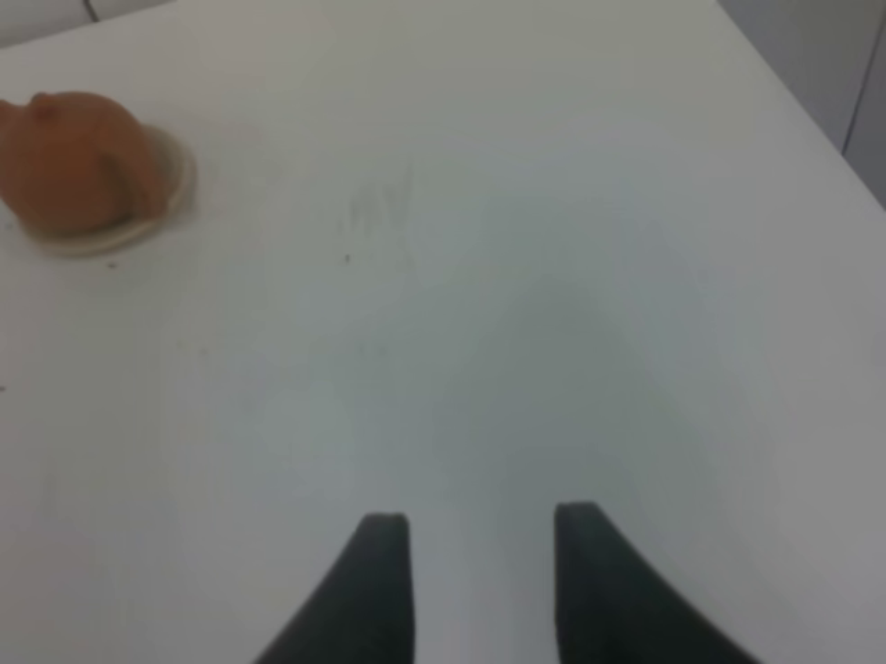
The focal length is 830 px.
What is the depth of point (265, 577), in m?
0.37
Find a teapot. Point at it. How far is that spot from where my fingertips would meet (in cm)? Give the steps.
Where the fingertips would meet: at (472, 551), depth ≈ 12.0 cm
Teapot: at (76, 173), depth ≈ 47.2 cm
Ahead = object depth − fingertip depth = 47.2 − 12.0 = 35.2 cm
Right of the fingertips ≈ -20.8 cm
Down from the fingertips ≈ -12.2 cm
Straight-line distance = √(ahead² + right² + down²) = √(35.2² + (-20.8)² + (-12.2)²) = 42.7 cm
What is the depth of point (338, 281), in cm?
47.0
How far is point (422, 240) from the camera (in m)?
0.48
